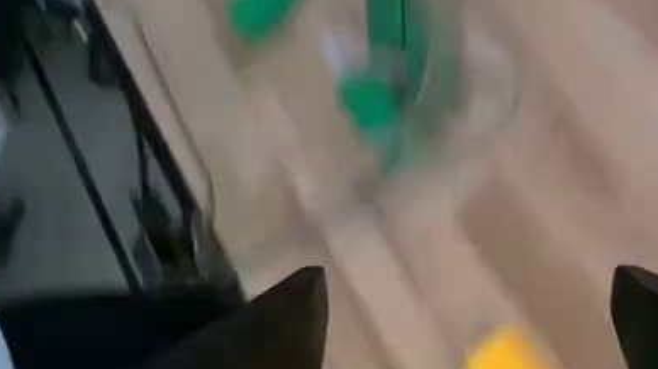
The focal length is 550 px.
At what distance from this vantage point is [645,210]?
23.7cm

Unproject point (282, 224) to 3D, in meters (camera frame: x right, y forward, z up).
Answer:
(-0.032, 0.411, -0.029)

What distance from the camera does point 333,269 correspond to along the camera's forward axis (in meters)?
0.376

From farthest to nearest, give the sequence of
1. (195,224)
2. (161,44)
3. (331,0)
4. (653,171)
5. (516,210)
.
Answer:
(161,44), (195,224), (331,0), (516,210), (653,171)

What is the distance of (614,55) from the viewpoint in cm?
24.6

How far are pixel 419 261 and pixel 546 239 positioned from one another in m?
0.082

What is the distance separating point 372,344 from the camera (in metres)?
0.354

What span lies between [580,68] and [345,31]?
0.532ft

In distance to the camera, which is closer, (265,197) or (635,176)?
(635,176)

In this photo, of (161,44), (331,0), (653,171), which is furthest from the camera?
(161,44)

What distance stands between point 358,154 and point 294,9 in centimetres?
12.0

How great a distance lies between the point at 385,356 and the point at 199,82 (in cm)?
27.4

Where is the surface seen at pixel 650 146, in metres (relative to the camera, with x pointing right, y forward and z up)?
(0.148, 0.235, 0.018)

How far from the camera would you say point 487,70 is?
29.4 cm

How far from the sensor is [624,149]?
243 mm

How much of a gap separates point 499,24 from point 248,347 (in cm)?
26.2

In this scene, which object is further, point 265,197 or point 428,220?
point 265,197

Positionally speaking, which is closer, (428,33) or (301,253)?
(428,33)

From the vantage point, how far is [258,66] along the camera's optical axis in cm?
42.9

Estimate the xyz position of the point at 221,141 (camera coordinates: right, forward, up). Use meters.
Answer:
(-0.083, 0.462, 0.034)

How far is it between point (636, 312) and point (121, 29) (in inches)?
22.46

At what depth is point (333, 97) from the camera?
0.374 meters

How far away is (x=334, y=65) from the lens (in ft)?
1.225
